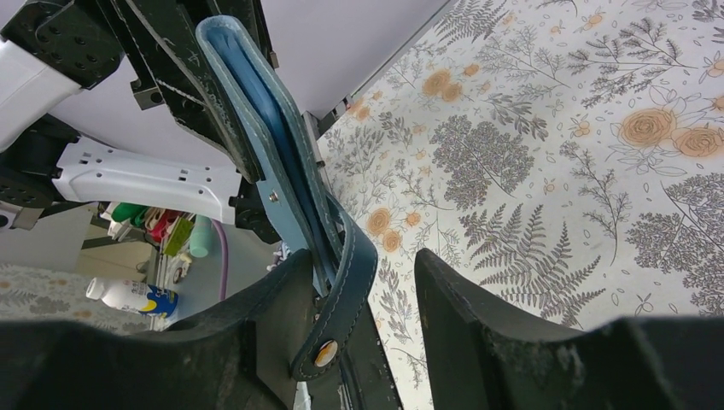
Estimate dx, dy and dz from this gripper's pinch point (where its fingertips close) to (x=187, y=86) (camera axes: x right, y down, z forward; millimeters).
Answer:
(-85, -77, 28)

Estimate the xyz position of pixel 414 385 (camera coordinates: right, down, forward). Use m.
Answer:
(0.050, 0.178, 0.372)

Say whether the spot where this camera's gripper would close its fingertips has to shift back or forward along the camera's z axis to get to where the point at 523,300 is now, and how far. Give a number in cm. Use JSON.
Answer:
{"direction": "forward", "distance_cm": 18.7}

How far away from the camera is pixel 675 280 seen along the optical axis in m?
0.271

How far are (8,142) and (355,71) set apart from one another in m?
0.544

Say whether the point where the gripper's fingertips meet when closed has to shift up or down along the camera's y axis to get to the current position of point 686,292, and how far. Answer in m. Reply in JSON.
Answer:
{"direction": "down", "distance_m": 0.042}

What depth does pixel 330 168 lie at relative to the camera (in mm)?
625

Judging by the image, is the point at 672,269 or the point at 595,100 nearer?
the point at 672,269

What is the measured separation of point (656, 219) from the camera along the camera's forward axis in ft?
0.963

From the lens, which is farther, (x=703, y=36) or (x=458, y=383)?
(x=703, y=36)

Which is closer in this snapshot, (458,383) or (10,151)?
(458,383)

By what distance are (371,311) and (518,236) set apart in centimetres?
19.1

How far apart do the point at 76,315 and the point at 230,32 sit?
2.389 m

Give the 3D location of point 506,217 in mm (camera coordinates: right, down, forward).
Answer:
(145, 8, 379)

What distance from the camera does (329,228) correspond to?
4.92 inches

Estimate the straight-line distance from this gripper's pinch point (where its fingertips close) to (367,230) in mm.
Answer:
357

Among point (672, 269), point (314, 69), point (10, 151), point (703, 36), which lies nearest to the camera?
point (672, 269)

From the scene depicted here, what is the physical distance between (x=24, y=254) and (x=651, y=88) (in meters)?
2.618

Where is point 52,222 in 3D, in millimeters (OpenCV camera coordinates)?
(-1827, 77, 2130)

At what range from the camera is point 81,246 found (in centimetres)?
223.3

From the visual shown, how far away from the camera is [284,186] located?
111 millimetres

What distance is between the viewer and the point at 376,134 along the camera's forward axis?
58.1 centimetres

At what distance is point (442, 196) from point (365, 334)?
188 millimetres

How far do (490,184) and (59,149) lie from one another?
483 millimetres

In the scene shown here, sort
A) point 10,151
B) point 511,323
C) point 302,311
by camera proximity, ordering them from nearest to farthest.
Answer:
1. point 511,323
2. point 302,311
3. point 10,151

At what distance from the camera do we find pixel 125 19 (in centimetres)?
16.4

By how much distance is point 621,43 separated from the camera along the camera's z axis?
373 millimetres
